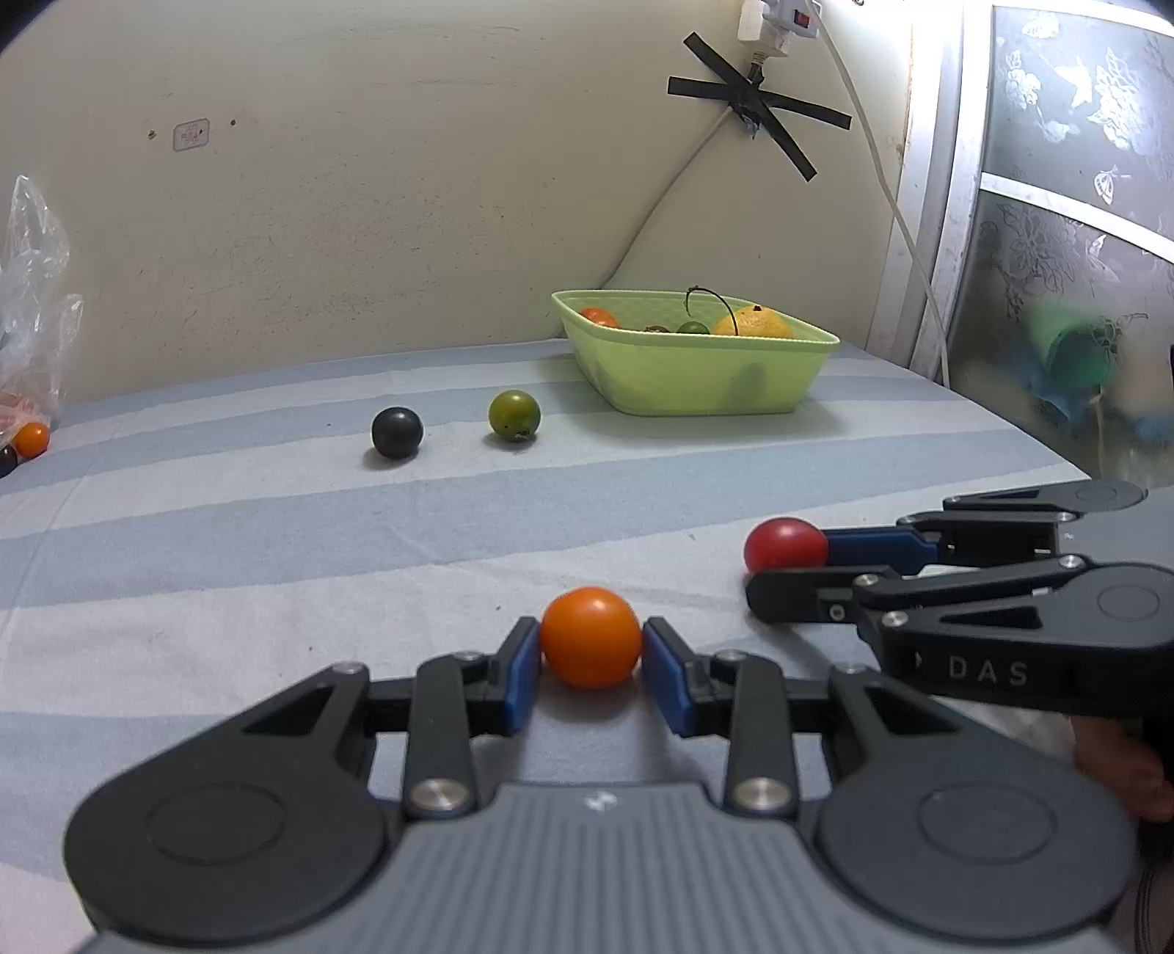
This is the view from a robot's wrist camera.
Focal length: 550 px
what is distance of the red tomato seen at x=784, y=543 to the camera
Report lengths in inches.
7.2 in
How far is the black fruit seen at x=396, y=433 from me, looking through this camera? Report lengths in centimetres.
24.5 cm
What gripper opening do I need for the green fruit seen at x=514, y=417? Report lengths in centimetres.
2.7 cm
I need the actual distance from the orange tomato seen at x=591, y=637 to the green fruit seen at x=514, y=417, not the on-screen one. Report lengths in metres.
0.156 m
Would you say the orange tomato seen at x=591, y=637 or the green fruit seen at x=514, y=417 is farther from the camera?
The green fruit
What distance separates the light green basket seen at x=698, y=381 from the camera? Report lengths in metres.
0.303 m
